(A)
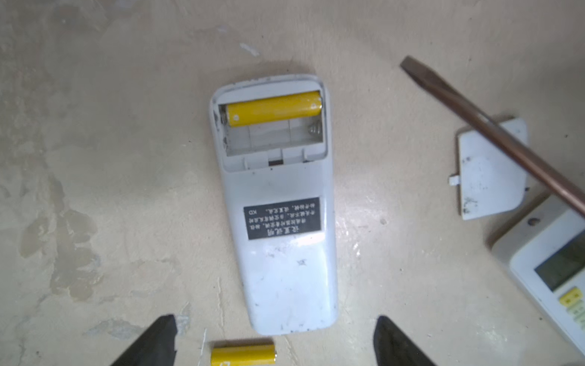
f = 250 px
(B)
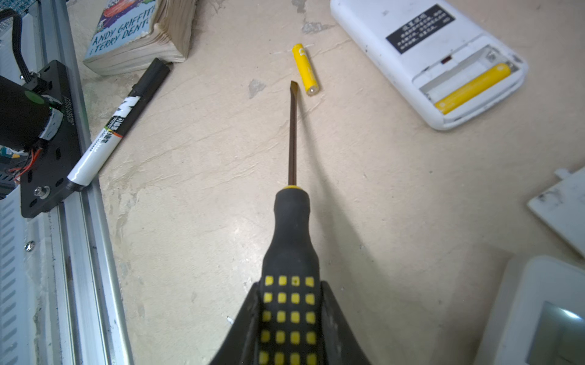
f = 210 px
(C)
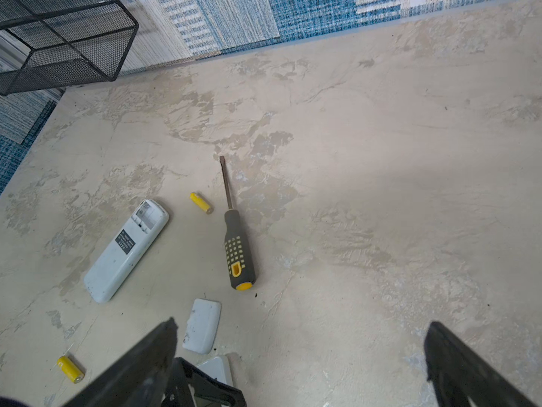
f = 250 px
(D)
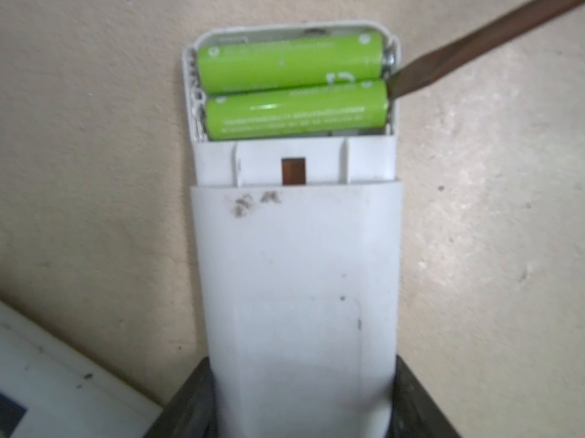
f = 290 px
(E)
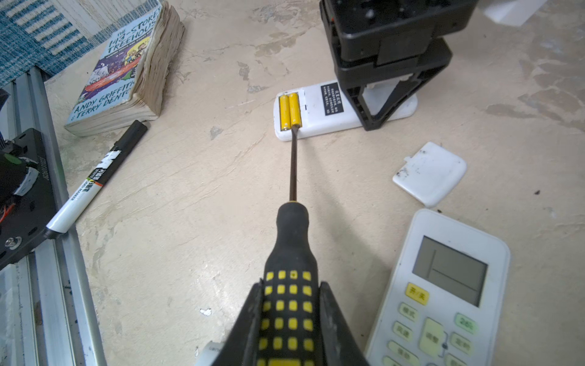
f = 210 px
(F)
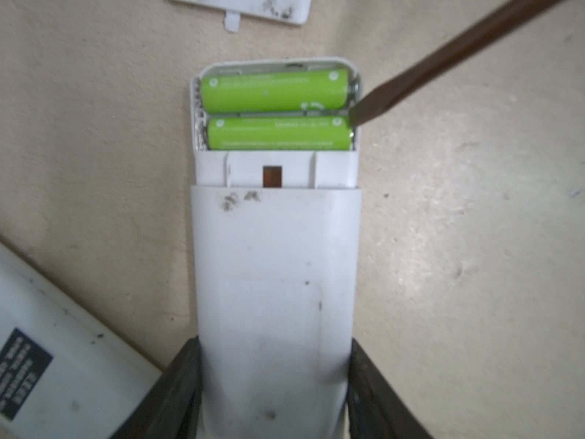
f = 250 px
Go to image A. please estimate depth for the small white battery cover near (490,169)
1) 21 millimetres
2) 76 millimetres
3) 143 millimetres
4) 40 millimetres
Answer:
3
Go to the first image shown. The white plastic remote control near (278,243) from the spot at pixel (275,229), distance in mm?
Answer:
7 millimetres
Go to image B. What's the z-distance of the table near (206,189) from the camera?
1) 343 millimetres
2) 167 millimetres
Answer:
2
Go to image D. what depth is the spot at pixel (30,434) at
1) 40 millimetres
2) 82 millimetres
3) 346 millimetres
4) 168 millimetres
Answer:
2
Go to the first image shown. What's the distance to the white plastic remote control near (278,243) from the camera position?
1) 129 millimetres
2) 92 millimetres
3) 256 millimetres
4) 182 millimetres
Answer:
1
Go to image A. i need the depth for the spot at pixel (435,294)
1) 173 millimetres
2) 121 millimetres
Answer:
1
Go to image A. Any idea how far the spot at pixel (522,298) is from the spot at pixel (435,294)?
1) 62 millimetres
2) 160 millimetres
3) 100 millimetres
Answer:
1
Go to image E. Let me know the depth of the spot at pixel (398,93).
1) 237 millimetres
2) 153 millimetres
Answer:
2
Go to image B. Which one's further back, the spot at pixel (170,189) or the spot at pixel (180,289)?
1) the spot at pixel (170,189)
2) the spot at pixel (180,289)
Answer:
1
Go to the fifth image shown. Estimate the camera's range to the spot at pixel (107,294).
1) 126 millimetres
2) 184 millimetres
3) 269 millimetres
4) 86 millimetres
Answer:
2
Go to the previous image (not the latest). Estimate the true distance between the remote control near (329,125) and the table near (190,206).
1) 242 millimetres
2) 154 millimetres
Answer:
2
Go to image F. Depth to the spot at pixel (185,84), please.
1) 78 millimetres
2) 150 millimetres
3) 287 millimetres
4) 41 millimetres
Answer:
1
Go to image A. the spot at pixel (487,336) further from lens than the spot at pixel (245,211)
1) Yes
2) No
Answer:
1
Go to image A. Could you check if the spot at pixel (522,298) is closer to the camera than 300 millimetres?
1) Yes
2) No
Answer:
1
